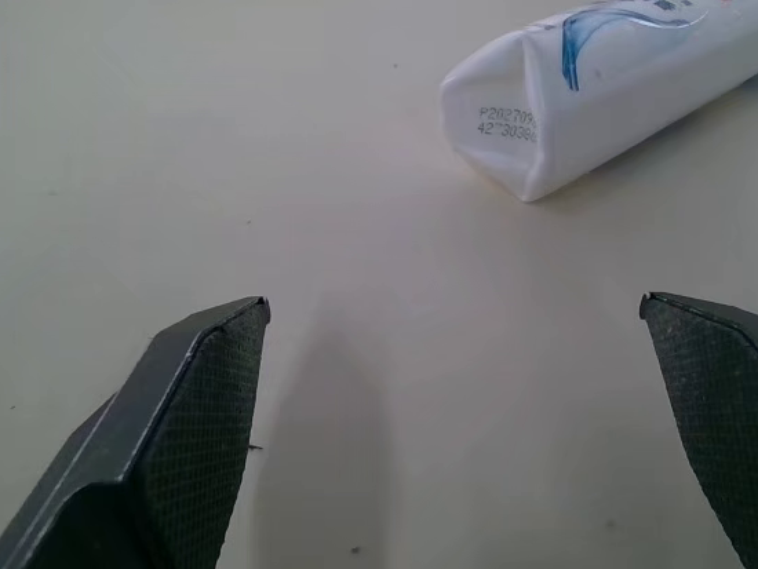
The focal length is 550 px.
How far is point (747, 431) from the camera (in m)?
0.07
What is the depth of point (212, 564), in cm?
7.0
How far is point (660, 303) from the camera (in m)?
0.10
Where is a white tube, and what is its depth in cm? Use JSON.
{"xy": [619, 76], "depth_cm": 13.8}
